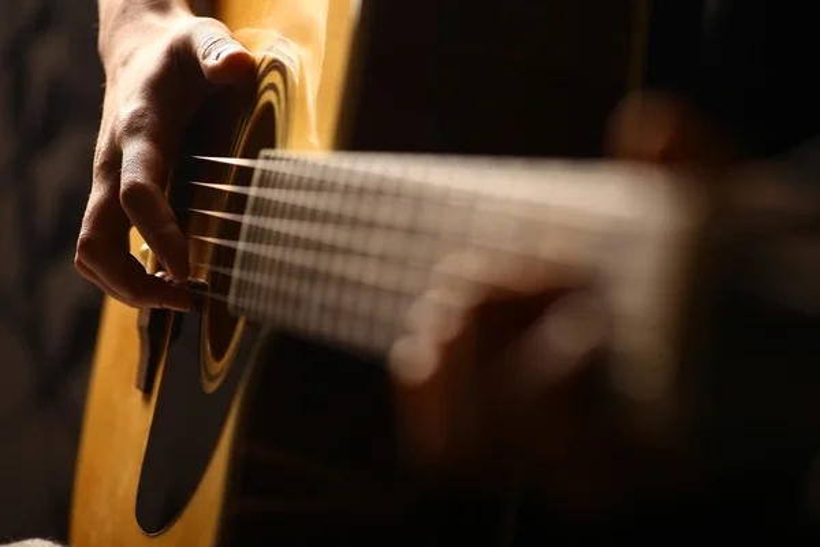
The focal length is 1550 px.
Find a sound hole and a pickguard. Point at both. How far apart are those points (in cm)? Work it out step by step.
Sound hole: pixel (231, 231), depth ≈ 59.0 cm
Pickguard: pixel (185, 427), depth ≈ 61.5 cm
Gap in the image plane ≈ 8.0 cm
Depth gap = 61.5 - 59.0 = 2.5 cm
Straight-line distance = √(gap in the image plane² + depth gap²) = √(8.0² + 2.5²) = 8.4 cm
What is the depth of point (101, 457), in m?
0.716
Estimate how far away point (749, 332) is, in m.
0.356
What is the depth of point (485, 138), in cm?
52.3
